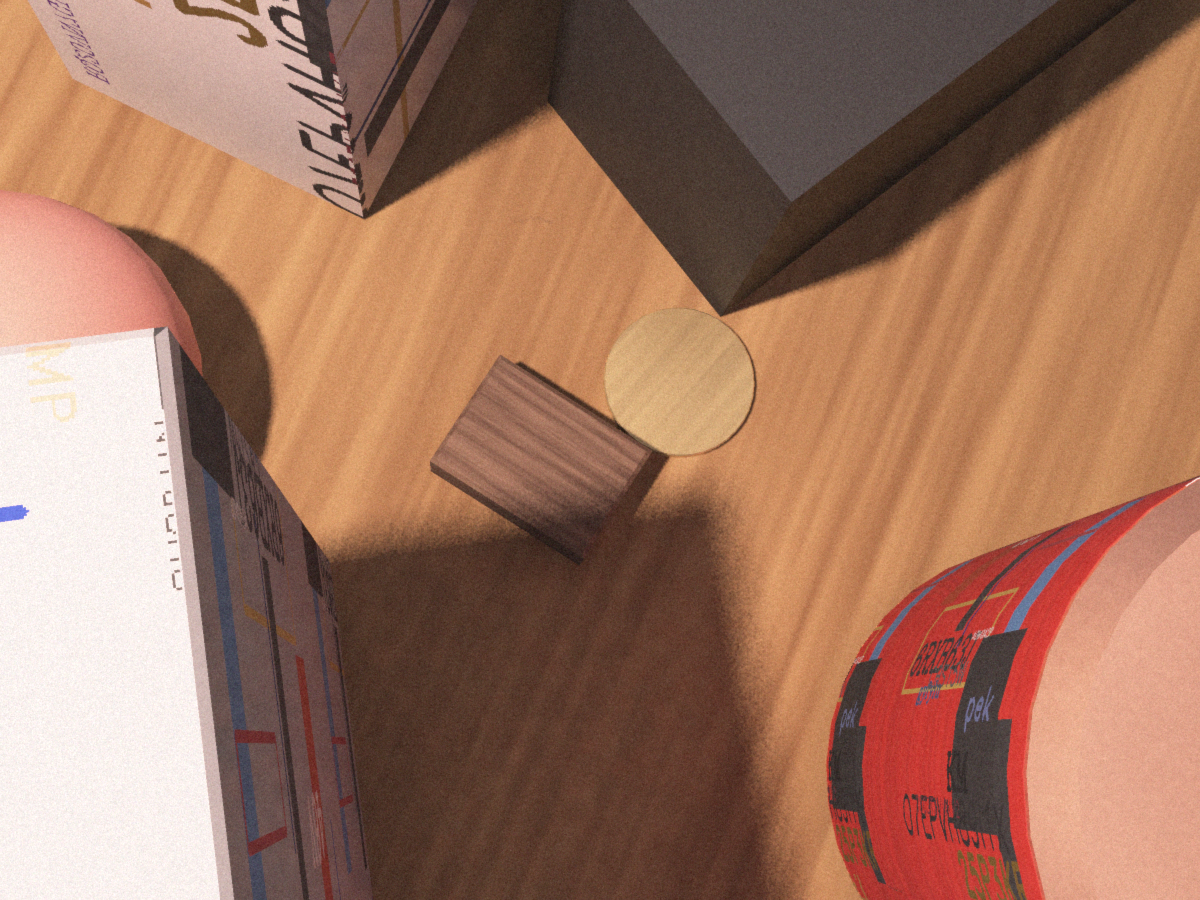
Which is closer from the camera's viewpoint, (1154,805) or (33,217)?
(1154,805)

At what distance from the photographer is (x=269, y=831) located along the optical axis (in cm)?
14.7

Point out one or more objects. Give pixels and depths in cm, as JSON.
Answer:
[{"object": "block", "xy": [539, 459], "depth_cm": 28.1}]

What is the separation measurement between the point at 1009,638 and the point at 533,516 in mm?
95

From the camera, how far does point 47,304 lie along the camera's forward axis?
23.7cm

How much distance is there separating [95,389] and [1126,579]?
0.363 ft

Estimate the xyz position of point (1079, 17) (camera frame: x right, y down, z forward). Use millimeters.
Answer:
(75, -67, 278)

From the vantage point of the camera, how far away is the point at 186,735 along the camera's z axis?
12.0 cm

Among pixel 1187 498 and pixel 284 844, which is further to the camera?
pixel 1187 498

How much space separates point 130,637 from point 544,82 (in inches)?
7.83

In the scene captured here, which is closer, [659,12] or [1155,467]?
[659,12]

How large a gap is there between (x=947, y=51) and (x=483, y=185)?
0.292 ft

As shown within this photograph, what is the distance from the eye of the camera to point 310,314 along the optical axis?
29.4cm

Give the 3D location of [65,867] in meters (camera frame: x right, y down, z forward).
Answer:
(-0.035, 0.028, 0.118)

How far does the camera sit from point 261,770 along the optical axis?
0.481ft

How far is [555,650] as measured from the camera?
0.288 meters

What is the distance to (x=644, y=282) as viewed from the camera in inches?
11.80

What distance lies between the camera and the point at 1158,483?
0.987ft
